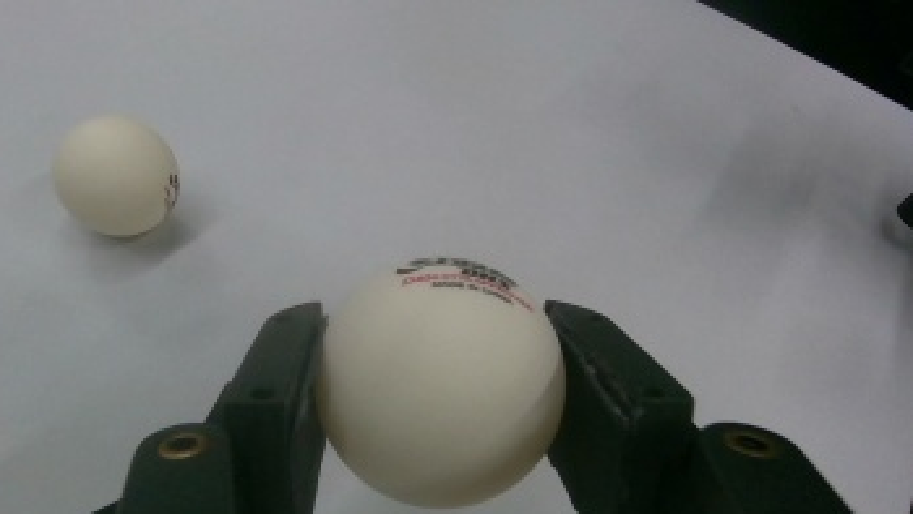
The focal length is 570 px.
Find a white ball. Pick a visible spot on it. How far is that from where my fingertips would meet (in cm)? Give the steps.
Where the fingertips would meet: at (426, 351), depth ≈ 11.4 cm
White ball: at (442, 382), depth ≈ 7.0 cm
Forward = object depth - fingertip depth = 7.0 - 11.4 = -4.4 cm
Right of the fingertips ≈ -0.2 cm
Down from the fingertips ≈ 0.1 cm
Distance = sqrt(forward^2 + right^2 + down^2) = sqrt((-4.4)^2 + (-0.2)^2 + 0.1^2) = 4.4 cm
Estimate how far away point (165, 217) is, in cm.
21.4
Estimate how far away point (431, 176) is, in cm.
25.6
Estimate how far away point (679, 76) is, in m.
0.352
